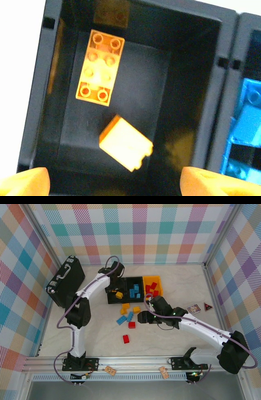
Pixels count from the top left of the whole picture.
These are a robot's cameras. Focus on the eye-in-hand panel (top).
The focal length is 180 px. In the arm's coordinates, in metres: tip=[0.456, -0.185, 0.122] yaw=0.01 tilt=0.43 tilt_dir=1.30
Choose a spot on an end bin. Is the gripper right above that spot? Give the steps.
End bin: pixel (33, 114)
Spot straight below the gripper: (104, 146)
Error right in the picture: about -0.046 m
Error up in the picture: about 0.032 m
Picture right, in the arm's axes = (cos(yaw), sin(yaw)) = (cos(0.01), sin(0.01)) = (1.000, 0.010)
Picture up, in the arm's axes = (-sin(yaw), cos(yaw)) = (-0.010, 1.000)
Move = error right * picture right + error up * picture up = -0.046 * (1.000, 0.010) + 0.032 * (-0.010, 1.000) = (-0.046, 0.032) m
Goal = tip + move = (0.456, -0.185) + (-0.046, 0.032) = (0.410, -0.153) m
Length of the move = sqrt((-0.046)^2 + 0.032^2) = 0.056 m
Lined up (within 0.02 m)? 0.056 >= 0.02, so no
